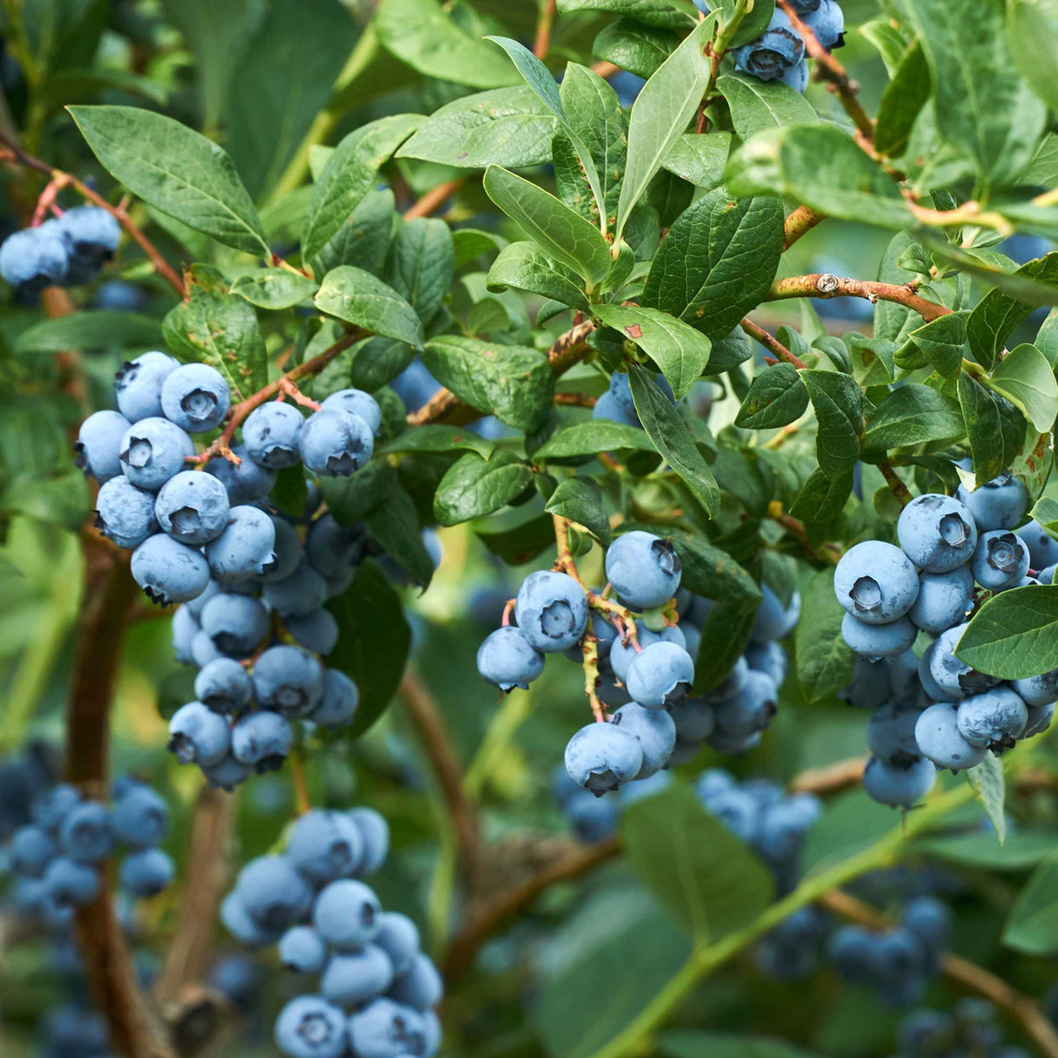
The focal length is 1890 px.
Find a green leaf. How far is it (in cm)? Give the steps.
Pixel: (661, 117)
Endpoints: (614, 241), (708, 17)
Size in the image = √((708 − 614)² + (241 − 17)²) = 243 px
Actual size ≈ 4.6 cm
Depth = focal length × actual size ÷ size in the image = 1890 × 4.6 ÷ 243 = 35.8 cm
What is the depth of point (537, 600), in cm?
36.5
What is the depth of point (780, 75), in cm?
38.3
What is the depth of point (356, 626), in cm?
46.3
